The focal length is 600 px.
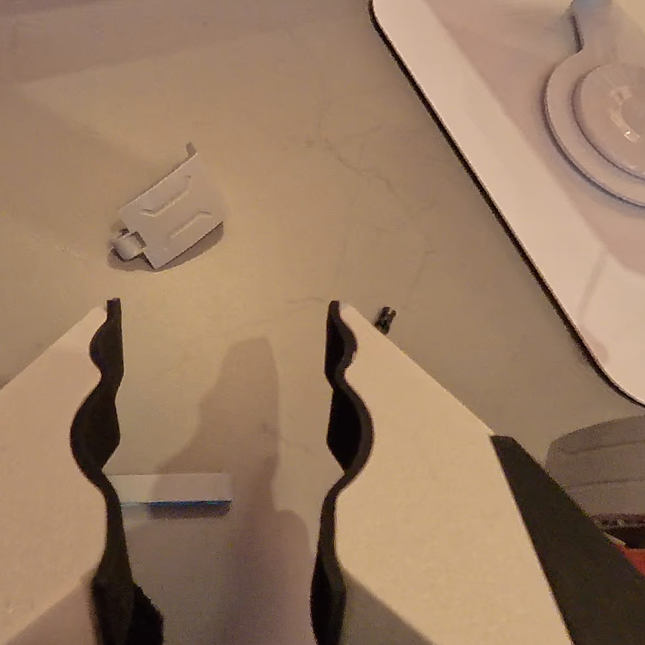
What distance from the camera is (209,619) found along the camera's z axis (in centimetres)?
15.9

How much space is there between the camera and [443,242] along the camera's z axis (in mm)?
244

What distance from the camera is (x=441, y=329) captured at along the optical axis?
0.743 feet

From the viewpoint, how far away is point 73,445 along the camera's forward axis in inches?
3.27

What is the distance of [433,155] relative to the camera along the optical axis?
0.262 metres

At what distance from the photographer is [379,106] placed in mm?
264

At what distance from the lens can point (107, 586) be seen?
65 mm

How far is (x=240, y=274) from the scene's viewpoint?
8.24 inches

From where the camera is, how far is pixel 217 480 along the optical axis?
16.9cm
